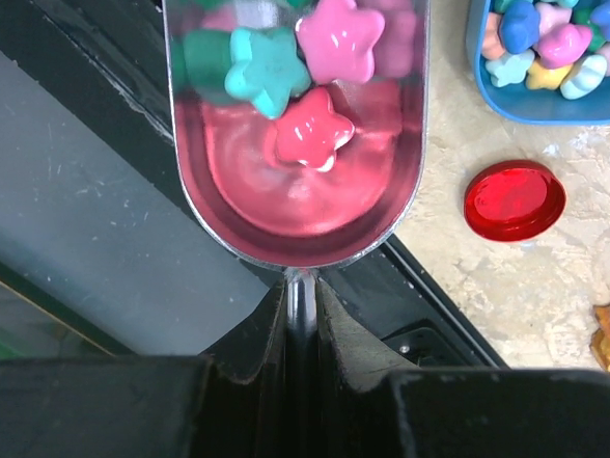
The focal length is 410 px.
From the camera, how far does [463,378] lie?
3.4 cm

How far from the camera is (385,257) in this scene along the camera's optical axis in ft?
1.12

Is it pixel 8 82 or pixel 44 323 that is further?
pixel 44 323

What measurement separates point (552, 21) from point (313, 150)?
0.17 metres

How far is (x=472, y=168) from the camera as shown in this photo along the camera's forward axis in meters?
0.28

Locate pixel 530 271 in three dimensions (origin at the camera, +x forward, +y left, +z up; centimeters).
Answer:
(33.1, -18.5, -3.5)

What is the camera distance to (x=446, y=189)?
0.30 metres

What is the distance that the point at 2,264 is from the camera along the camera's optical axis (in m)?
0.43

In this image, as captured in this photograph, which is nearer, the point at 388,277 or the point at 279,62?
the point at 279,62

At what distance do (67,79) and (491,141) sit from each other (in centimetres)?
29.0

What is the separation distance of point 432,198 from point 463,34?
0.11m

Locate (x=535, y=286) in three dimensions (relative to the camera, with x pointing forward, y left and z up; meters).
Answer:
(0.341, -0.195, -0.048)

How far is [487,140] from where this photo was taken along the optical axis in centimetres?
26.7

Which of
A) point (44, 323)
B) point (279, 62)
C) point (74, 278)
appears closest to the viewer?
point (279, 62)

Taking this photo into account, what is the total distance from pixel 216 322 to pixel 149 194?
165 millimetres

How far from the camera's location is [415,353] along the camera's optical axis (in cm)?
41.5

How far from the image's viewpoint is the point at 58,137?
1.028 feet

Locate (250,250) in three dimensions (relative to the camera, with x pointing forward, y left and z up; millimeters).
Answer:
(121, 16, -6)

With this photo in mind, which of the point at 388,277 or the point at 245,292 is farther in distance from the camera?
the point at 245,292

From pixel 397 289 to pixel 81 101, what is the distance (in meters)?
0.29

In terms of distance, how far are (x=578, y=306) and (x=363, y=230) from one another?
1.051ft

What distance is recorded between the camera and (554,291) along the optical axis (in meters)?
0.34

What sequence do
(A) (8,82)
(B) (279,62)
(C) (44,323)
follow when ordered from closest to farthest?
(B) (279,62) → (A) (8,82) → (C) (44,323)
